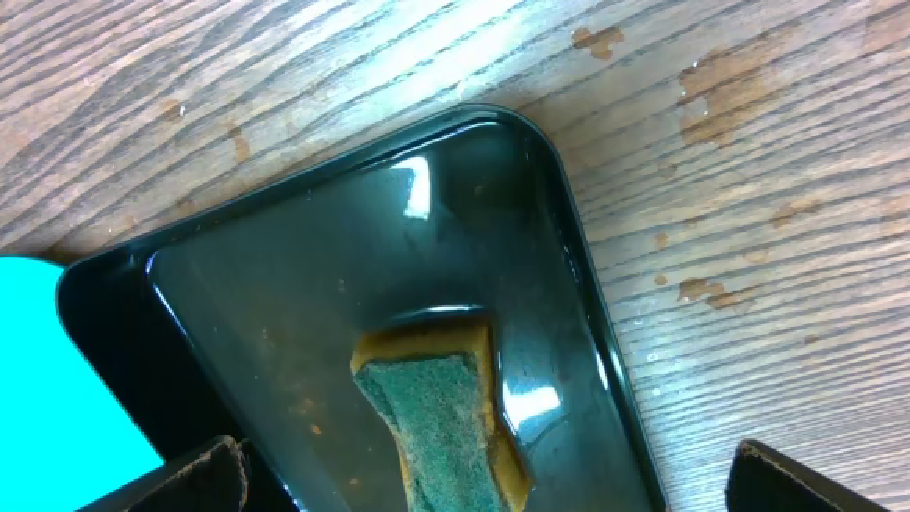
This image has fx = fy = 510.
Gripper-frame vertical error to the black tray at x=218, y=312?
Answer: down 3.4 centimetres
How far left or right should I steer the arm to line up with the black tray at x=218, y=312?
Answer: left 11.7 centimetres
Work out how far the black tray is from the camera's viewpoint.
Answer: approximately 22.1 centimetres
